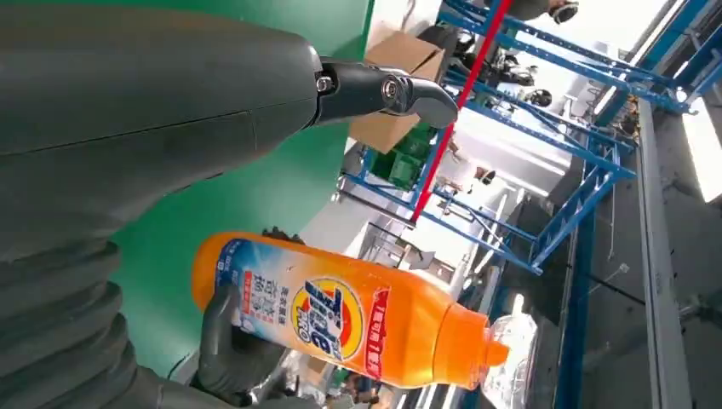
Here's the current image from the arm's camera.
1. What's the range from the camera to the point at (x=181, y=283)? Use centimetres.
48.9
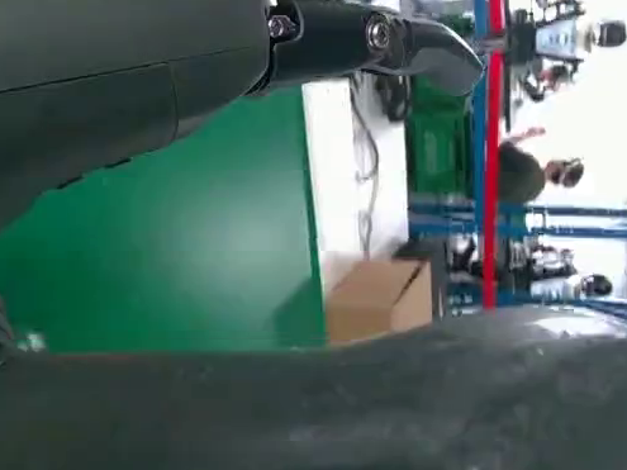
2. What's the range from the camera to the point at (x=58, y=305)? Use centimetres.
36.5
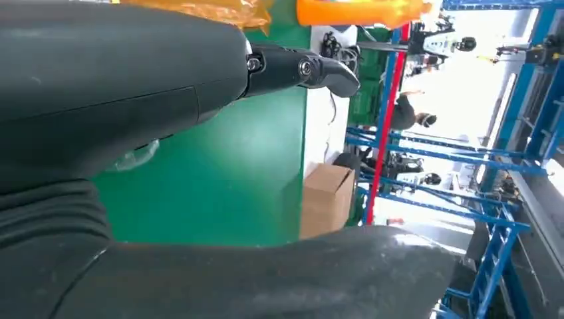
3. What's the range from the camera to the point at (x=461, y=36)? Use centimetres.
352.8
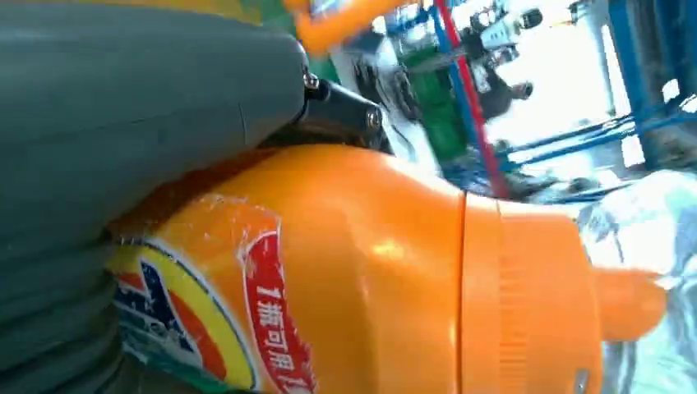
4. What's the range from the camera to the point at (x=368, y=18)? Use centimetres.
50.3
